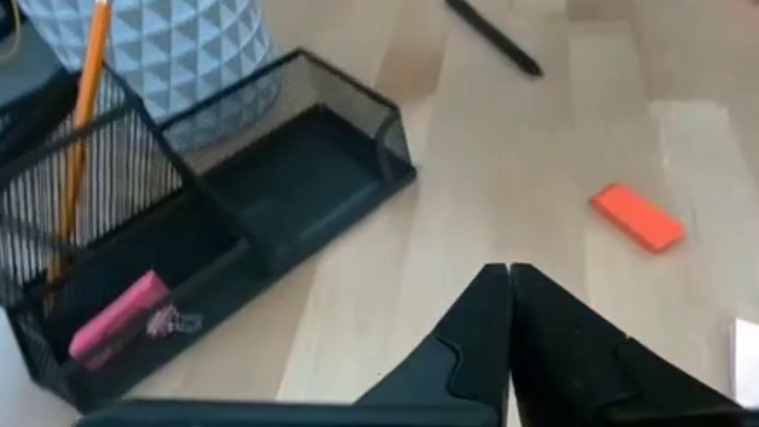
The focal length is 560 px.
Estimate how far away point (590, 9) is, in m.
0.448
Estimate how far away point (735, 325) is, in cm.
24.4
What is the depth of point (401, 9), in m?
0.483
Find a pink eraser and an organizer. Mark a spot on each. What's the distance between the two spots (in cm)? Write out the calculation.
Pink eraser: pixel (146, 293), depth: about 28.1 cm
Organizer: pixel (246, 223), depth: about 26.3 cm
Gap in the image plane: about 6.7 cm
Depth gap = 28.1 - 26.3 = 1.8 cm
Straight-line distance = sqrt(gap in the image plane^2 + depth gap^2) = sqrt(6.7^2 + 1.8^2) = 6.9 cm
